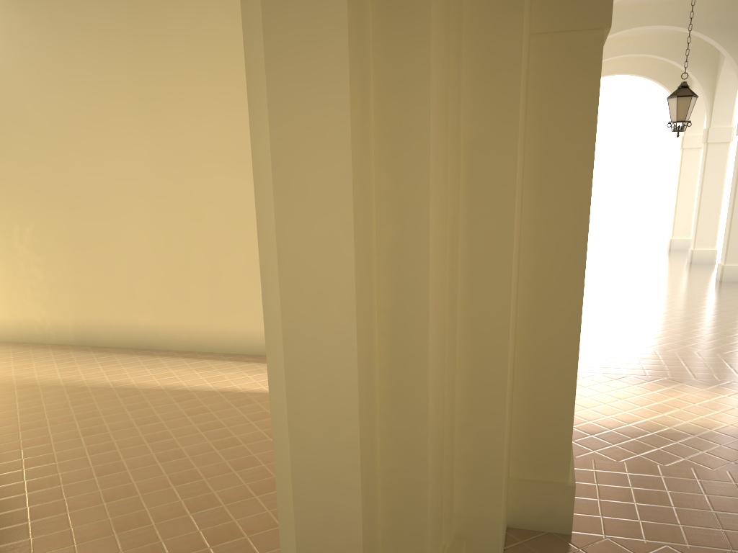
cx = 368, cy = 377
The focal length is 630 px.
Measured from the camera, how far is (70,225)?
34.8 ft

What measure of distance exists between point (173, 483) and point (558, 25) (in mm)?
4861

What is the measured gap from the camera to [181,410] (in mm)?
7892

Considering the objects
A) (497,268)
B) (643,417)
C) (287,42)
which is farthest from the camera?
(643,417)

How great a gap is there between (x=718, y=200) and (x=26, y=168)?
733 inches

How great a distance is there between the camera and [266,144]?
2959mm

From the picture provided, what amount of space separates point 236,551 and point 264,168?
119 inches

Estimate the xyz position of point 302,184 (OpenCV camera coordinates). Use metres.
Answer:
(-0.28, -0.80, 2.61)

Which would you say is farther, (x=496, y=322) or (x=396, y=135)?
(x=496, y=322)

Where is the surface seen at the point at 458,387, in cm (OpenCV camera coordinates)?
(54, 7, 386)

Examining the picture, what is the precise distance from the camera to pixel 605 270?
1882 cm

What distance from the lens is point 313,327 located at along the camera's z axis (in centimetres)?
279

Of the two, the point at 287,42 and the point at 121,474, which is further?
the point at 121,474

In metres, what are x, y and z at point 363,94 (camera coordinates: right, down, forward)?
(-0.02, -1.18, 2.63)

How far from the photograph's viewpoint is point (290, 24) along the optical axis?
2440 mm

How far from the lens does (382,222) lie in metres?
2.92

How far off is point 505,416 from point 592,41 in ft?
8.02

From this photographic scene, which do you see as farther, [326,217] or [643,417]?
[643,417]

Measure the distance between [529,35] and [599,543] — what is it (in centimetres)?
359

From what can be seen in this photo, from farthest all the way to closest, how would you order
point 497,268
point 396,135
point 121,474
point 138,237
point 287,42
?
point 138,237
point 121,474
point 497,268
point 396,135
point 287,42

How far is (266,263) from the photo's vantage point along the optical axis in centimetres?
313

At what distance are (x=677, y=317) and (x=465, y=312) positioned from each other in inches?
404

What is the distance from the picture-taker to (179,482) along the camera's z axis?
19.7 ft
